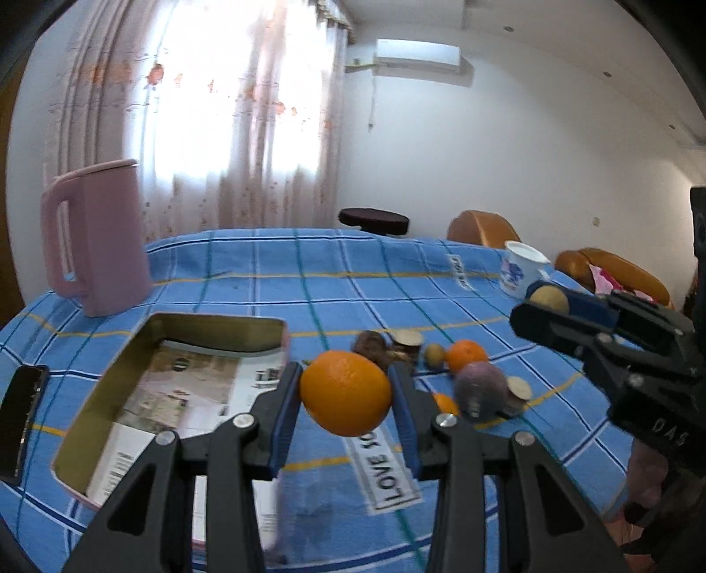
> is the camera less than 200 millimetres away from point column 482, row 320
No.
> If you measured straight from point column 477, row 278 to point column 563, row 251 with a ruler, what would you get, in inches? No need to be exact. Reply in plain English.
The distance separating point column 477, row 278 and point column 563, row 251 is roughly 101 inches.
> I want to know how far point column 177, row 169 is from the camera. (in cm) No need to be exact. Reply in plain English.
The distance between the lens and point column 177, row 169 is 92 centimetres.
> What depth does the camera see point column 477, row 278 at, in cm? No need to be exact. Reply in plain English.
From the lens, point column 477, row 278 is about 52 centimetres away.
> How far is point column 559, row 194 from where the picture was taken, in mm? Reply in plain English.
The estimated depth of point column 559, row 194 from the camera is 1899 millimetres.
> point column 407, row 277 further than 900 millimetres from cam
No.
